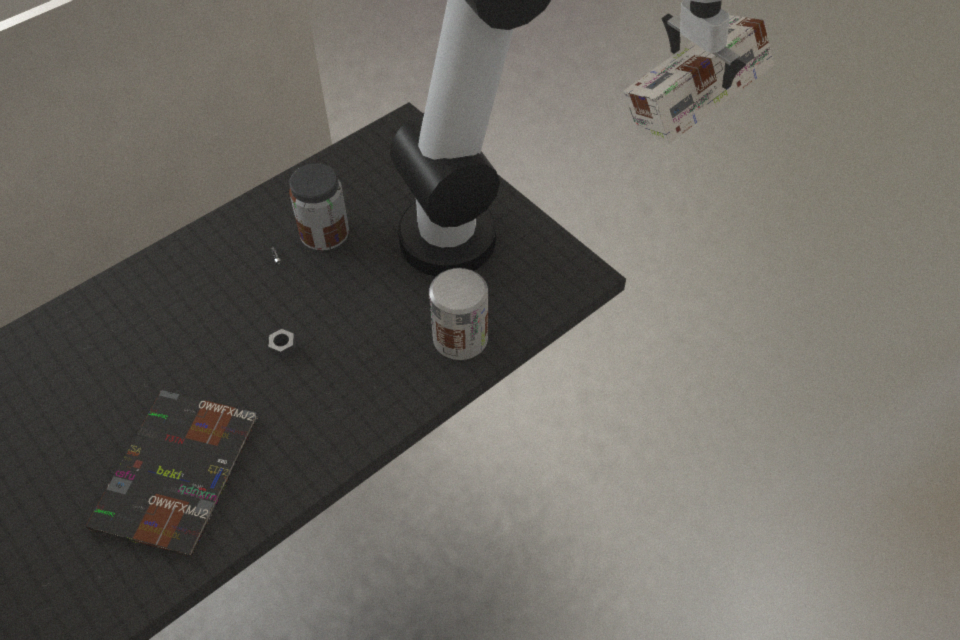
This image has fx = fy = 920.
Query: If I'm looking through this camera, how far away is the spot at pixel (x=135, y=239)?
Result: approx. 1.74 m
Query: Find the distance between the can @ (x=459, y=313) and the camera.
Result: approx. 1.14 m
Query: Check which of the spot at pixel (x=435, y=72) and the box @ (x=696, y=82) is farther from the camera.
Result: the box @ (x=696, y=82)
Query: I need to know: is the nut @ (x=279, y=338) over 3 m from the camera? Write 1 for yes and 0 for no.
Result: 0
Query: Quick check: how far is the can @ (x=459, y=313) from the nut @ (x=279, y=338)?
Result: approx. 0.27 m
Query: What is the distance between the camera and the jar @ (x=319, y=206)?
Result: approx. 1.27 m
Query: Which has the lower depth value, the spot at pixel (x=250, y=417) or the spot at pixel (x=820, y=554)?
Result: the spot at pixel (x=250, y=417)
